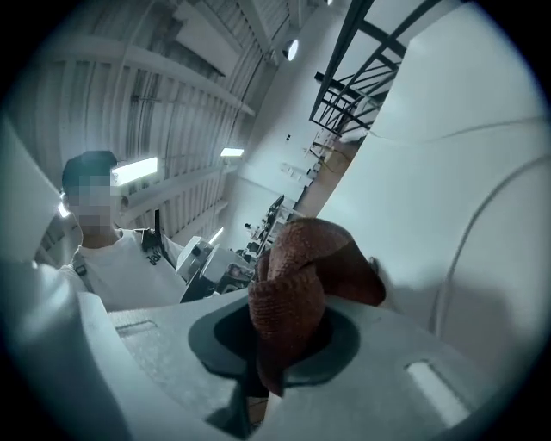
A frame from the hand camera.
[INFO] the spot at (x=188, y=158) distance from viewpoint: 2.37 m
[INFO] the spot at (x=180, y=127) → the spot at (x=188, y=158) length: 0.78 m
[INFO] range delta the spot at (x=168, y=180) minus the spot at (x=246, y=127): -1.70 m
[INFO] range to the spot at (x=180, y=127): 1.69 m
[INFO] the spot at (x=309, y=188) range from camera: 4.15 m
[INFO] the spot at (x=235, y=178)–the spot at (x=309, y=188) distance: 2.76 m
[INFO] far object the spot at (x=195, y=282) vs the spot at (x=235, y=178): The spot at (x=235, y=178)
